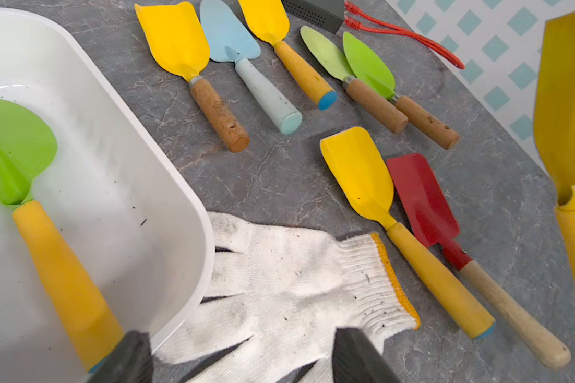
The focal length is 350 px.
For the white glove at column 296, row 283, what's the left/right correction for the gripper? 1.8 inches right
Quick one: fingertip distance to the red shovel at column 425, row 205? approx. 13.4 inches
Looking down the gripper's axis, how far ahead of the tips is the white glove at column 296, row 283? approx. 5.4 inches
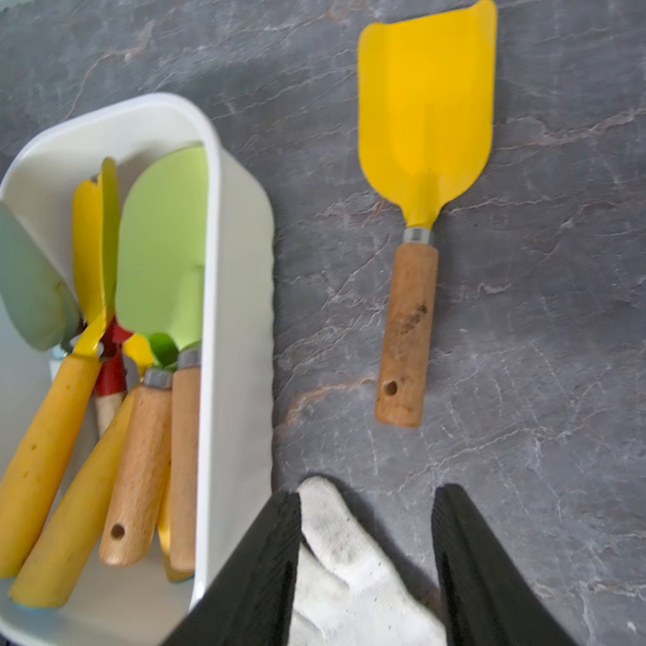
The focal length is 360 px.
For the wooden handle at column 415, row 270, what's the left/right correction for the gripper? 0.9 inches right
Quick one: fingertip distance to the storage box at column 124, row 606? approx. 6.9 inches
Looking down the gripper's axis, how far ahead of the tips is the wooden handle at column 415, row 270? approx. 3.9 inches
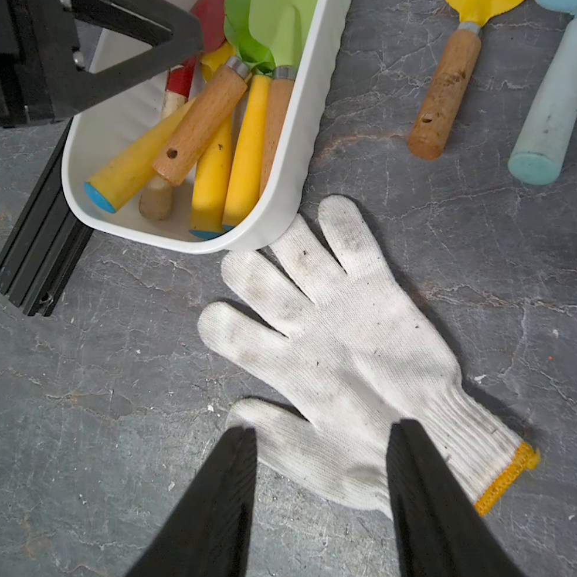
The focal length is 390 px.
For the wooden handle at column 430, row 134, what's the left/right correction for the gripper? 2.4 inches right
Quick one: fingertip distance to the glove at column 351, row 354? approx. 6.0 inches
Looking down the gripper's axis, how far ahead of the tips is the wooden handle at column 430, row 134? approx. 6.6 inches
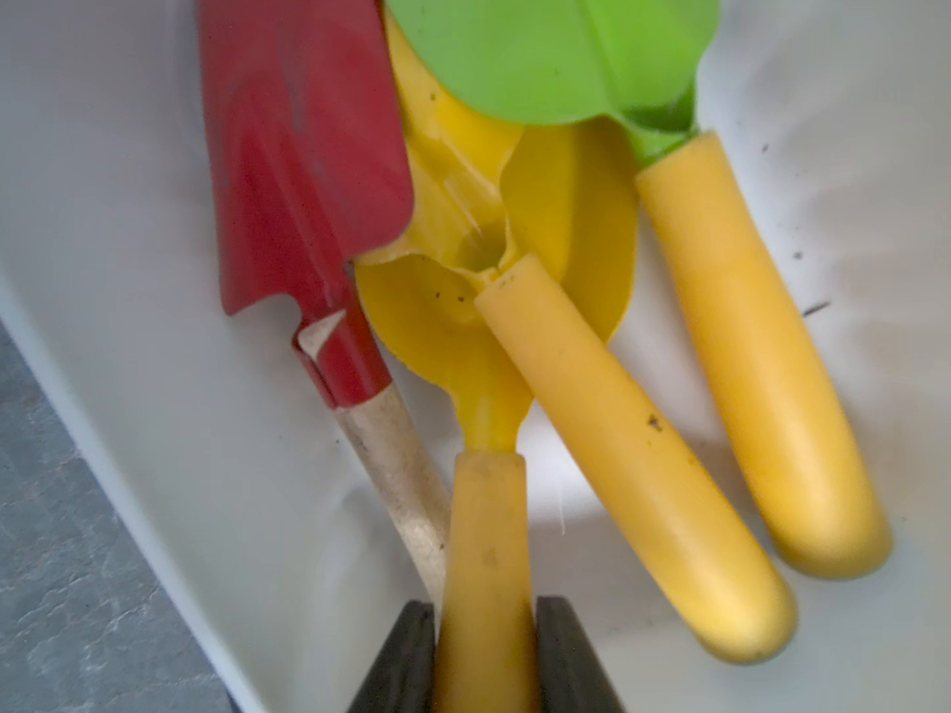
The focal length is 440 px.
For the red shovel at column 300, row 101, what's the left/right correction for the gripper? 1.5 inches left
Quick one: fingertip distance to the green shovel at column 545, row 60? approx. 4.4 inches
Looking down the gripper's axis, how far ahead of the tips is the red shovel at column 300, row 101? approx. 1.9 inches
